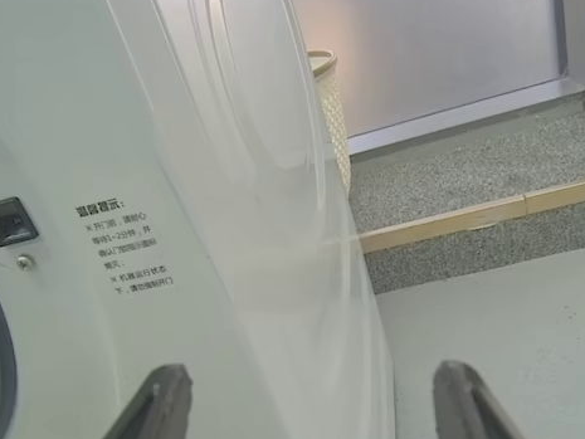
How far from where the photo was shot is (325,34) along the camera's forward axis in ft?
3.50

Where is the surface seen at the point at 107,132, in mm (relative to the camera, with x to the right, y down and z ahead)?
(-71, -33, 246)

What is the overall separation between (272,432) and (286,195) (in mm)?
165

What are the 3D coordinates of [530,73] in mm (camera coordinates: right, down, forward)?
(405, -248, 1079)

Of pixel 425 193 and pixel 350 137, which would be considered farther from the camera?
pixel 350 137

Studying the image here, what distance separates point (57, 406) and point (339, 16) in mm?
863

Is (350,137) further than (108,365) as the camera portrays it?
Yes

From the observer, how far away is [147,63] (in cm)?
24.6

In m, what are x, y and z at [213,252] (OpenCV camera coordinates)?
(-0.035, 0.014, 0.271)

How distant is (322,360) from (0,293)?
0.21 m

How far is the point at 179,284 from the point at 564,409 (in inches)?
21.16

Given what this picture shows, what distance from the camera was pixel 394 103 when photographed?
1.11 metres

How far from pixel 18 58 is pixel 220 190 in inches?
3.94

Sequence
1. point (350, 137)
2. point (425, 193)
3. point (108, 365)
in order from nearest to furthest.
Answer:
point (108, 365), point (425, 193), point (350, 137)

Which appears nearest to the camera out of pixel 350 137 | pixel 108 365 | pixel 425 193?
pixel 108 365

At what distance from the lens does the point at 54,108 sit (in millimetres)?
244

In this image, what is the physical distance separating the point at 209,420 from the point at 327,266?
0.700 ft

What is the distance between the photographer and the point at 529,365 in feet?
2.35

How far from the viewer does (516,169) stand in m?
0.92

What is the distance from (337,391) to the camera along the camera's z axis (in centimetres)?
44.3

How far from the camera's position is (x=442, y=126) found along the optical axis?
106.6 cm

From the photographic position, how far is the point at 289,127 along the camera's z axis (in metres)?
0.47
